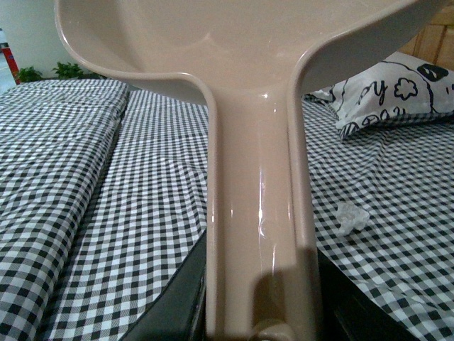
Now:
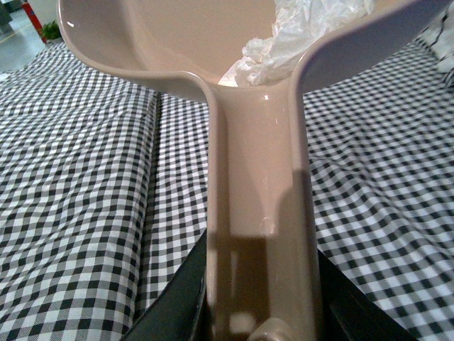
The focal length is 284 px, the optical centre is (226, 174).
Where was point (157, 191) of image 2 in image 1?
[99, 200]
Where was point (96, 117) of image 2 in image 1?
[55, 139]
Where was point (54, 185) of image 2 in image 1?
[5, 183]
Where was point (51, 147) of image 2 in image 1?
[8, 156]
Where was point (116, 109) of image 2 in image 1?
[75, 134]
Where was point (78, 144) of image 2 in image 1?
[34, 156]
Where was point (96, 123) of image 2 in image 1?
[54, 142]
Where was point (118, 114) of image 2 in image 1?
[76, 138]
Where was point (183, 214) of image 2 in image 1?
[117, 217]
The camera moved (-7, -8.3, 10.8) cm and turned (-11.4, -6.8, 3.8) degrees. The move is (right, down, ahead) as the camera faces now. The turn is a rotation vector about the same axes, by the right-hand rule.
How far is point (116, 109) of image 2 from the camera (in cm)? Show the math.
Same point in image 1: (75, 134)
Lens distortion: small
With the camera's turn undone = (75, 134) rotated by (11.4, 6.8, -3.8) degrees = (106, 87)
Parallax in y = 87 - 109 = -22 px
Pixels from centre = 87 - 174 = -87 px
Depth = (focal length * move down - pixels from centre * move ahead) / parallax = (284 * (-8.3) - (-87) * 10.8) / (-22) = (-2357.2 - (-939.6)) / (-22) = -1417.6 / (-22) = 64.4 cm
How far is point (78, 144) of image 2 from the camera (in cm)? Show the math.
Same point in image 1: (34, 156)
Lens distortion: small
With the camera's turn undone = (34, 156) rotated by (11.4, 6.8, -3.8) degrees = (73, 112)
Parallax in y = 112 - 144 = -32 px
Pixels from centre = 112 - 174 = -62 px
Depth = (focal length * move down - pixels from centre * move ahead) / parallax = (284 * (-8.3) - (-62) * 10.8) / (-32) = (-2357.2 - (-669.6)) / (-32) = -1687.6 / (-32) = 52.7 cm
